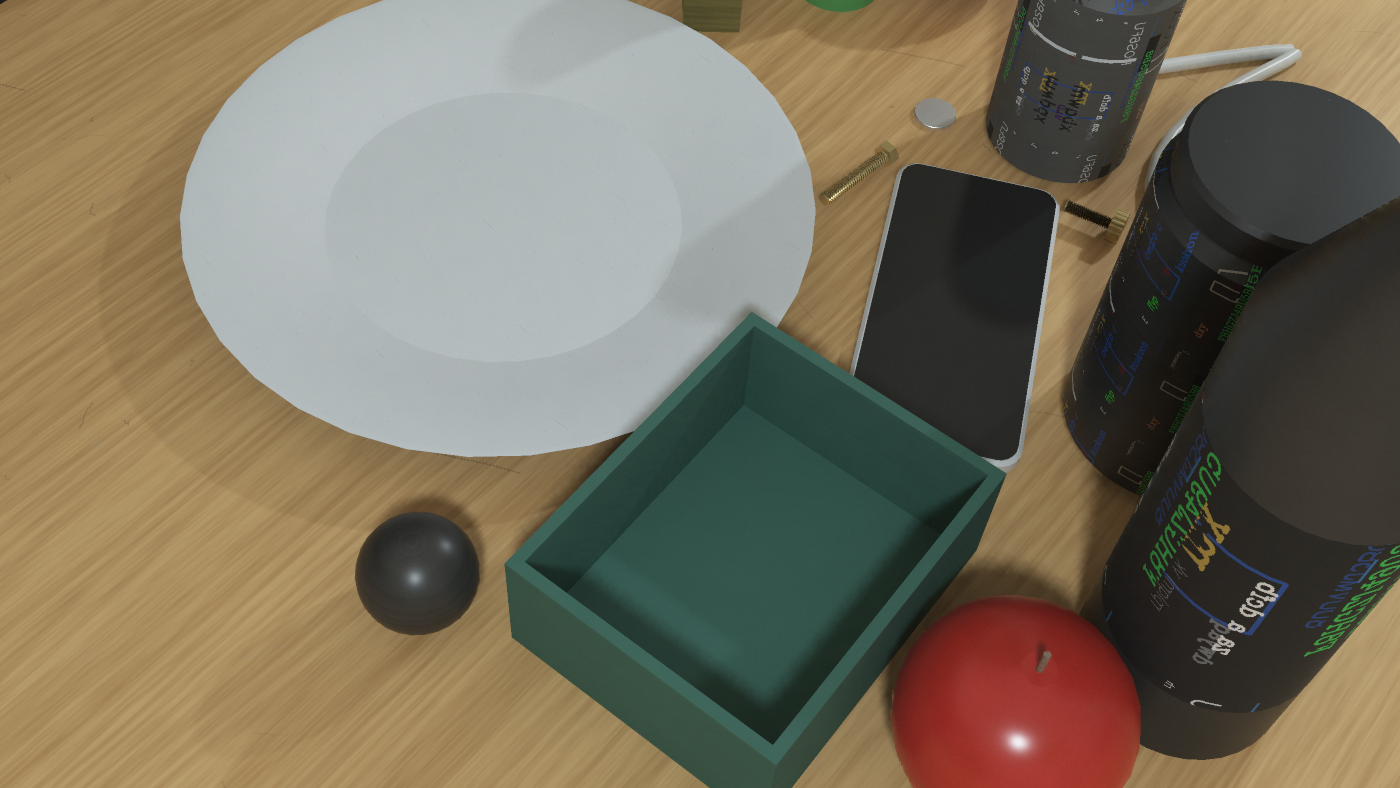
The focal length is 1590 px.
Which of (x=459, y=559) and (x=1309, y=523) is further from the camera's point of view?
(x=459, y=559)

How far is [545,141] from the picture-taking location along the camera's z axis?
0.696 metres

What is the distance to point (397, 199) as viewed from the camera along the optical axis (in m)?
0.672

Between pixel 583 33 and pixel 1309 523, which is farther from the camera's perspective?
pixel 583 33

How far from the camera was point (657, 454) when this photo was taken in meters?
0.570

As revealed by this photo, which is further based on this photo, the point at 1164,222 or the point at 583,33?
the point at 583,33

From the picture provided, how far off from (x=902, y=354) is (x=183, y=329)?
0.287m

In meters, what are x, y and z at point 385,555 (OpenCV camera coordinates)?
(-0.106, 0.054, 0.533)

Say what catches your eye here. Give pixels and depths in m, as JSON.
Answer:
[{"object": "ball", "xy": [417, 573], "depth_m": 0.530}, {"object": "bolt", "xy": [1095, 218], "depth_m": 0.680}]

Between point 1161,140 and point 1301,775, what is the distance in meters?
0.298

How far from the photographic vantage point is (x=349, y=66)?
70.2 centimetres

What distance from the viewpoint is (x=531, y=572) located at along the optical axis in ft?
1.697

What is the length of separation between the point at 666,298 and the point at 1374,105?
356 mm

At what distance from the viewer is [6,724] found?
0.535m

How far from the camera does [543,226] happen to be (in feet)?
2.190

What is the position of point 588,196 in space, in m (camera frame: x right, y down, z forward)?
(-0.048, -0.084, 0.679)

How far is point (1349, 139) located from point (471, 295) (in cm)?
33.3

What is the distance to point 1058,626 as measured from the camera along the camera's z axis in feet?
1.634
